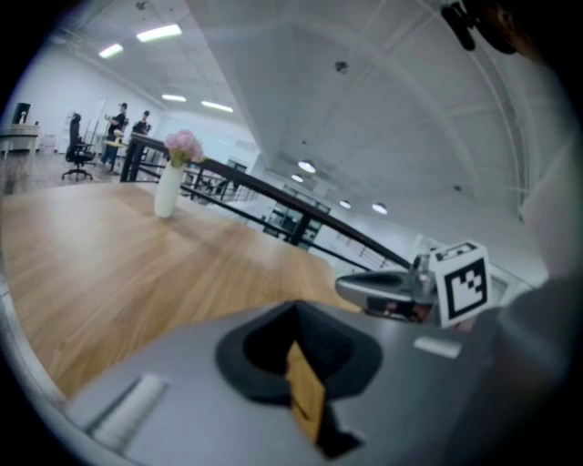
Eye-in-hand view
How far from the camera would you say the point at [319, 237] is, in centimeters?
Around 738.0 centimeters.

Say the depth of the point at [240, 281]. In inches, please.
Around 12.0 inches.

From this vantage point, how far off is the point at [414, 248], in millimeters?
Around 3858 millimeters.

